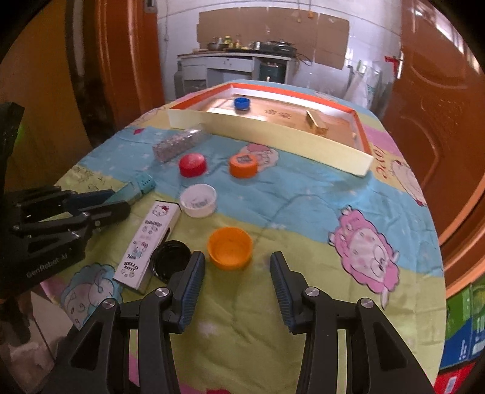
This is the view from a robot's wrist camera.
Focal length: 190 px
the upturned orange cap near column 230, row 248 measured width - 3.1 cm.
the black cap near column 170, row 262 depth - 11.5 cm.
